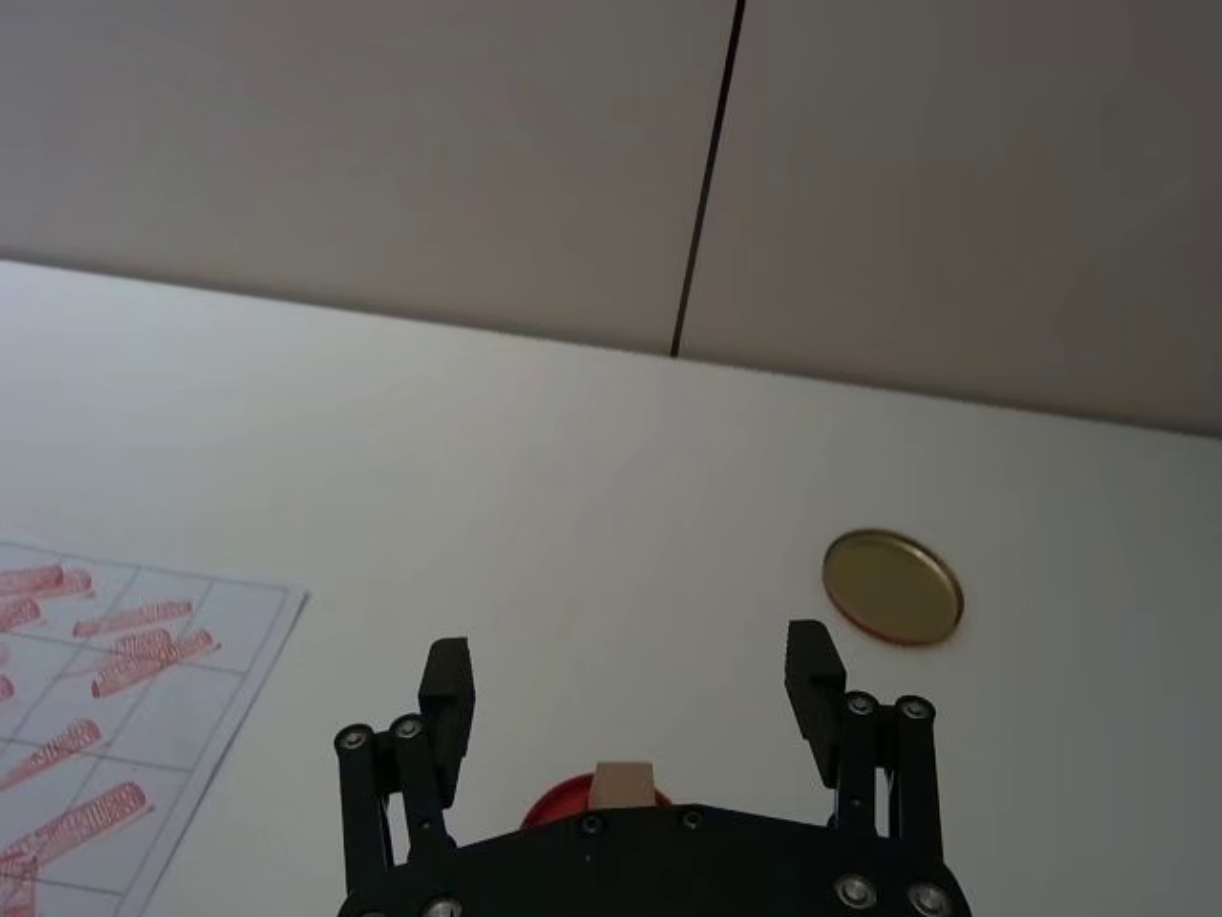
Prompt: teleop here, will the gold-brown metal disc fit between the pads at 6 inches open? Reply YES or NO.
Response: YES

Prompt: how far away is the paper located at (134, 667) from the stamp located at (83, 734)
Response: 1.1 inches

Prompt: Now determine: the stamp located at (83, 734) or the gold-brown metal disc, which is farther from the camera?
Response: the gold-brown metal disc

Prompt: How far into the scene is the paper, counting from the camera?
Response: 11.1 inches

